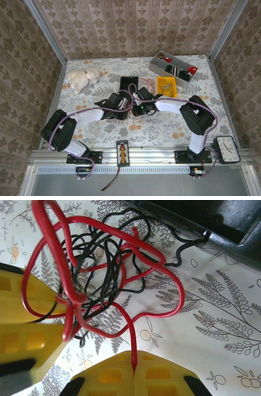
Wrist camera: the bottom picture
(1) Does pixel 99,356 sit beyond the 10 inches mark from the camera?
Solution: No
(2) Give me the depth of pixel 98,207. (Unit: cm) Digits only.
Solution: 12.4
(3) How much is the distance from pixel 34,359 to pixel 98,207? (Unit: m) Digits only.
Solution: 0.113
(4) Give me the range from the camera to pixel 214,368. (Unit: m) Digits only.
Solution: 0.095
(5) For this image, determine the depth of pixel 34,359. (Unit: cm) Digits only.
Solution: 7.9
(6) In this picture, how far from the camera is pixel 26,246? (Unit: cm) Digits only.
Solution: 17.3
